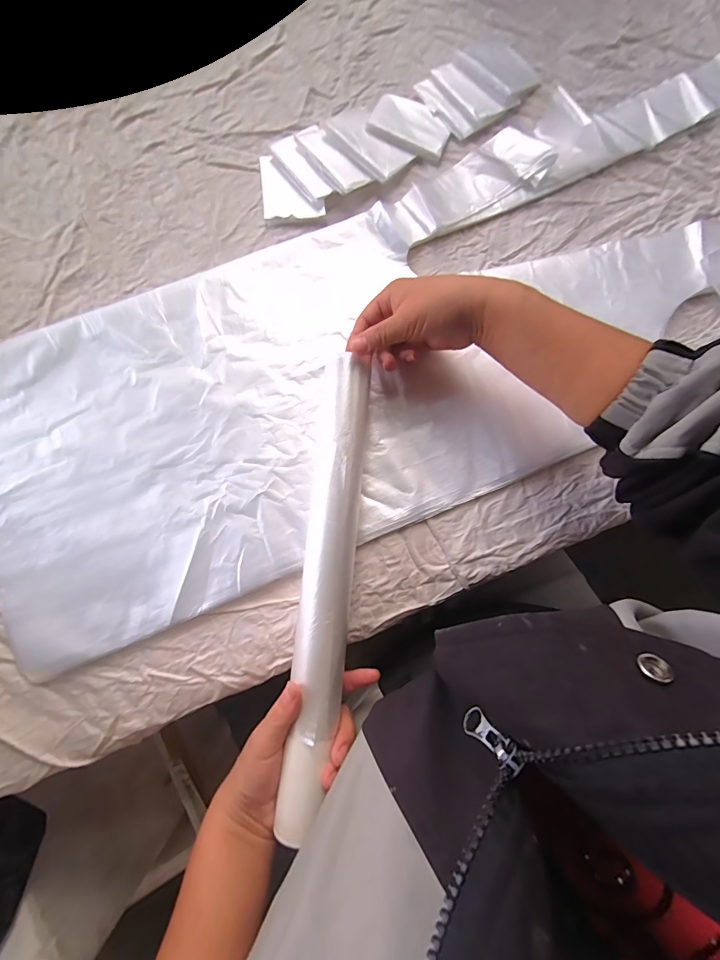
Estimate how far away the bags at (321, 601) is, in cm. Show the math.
Endpoints: (353, 355), (298, 849)
Physical size: about 39.9 cm
Apparent size = sqrt((353 - 298)^2 + (849 - 355)^2) = 497 px
Focal length: about 400 px
Depth = focal length * physical size / apparent size = 400 * 39.9 / 497 = 32.1 cm
